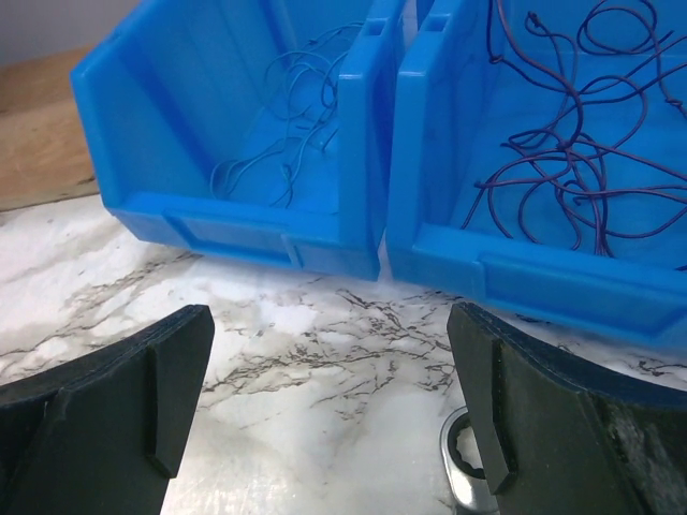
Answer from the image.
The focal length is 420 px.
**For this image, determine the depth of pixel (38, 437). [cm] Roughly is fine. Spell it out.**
seven centimetres

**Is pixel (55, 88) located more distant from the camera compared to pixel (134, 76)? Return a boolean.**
true

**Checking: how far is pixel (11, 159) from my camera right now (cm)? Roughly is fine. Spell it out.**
thirty-five centimetres

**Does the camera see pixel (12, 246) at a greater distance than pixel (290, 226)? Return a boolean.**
true

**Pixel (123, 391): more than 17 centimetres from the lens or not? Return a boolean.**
false

